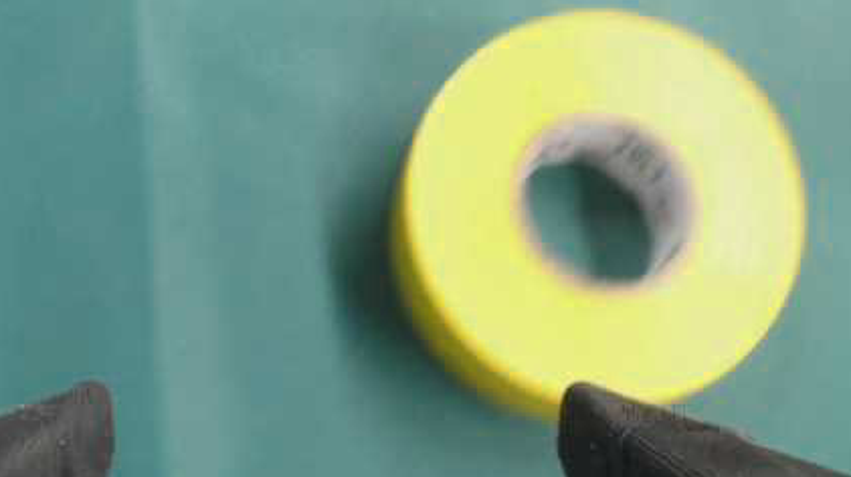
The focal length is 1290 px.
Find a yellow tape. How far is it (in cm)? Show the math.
Location: (623, 93)
Edge pixels: (392, 238), (801, 182)
Size in pixels = sqrt((801 - 392)^2 + (238 - 182)^2) = 413 px
True size: about 7.8 cm
Depth = focal length * true size / size in pixels = 1290 * 7.8 / 413 = 24.4 cm
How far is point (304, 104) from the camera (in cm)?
25.6
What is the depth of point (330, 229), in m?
0.25
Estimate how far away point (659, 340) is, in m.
0.23
